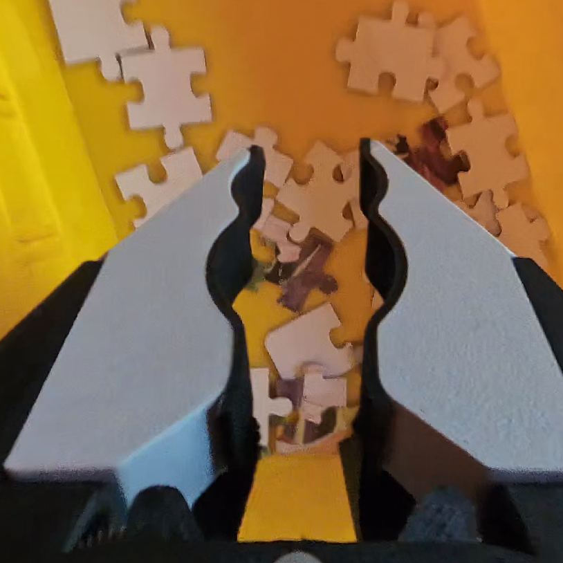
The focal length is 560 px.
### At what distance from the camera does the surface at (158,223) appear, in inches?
It's about 4.1 in away.

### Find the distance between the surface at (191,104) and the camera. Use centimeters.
Around 22.8 cm.

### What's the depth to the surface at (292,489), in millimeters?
Estimated at 249 mm.

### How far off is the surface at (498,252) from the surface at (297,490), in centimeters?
My estimate is 18.1 cm.

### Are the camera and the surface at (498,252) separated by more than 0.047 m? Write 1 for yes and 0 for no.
1

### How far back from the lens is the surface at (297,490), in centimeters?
Close to 24.9 cm.

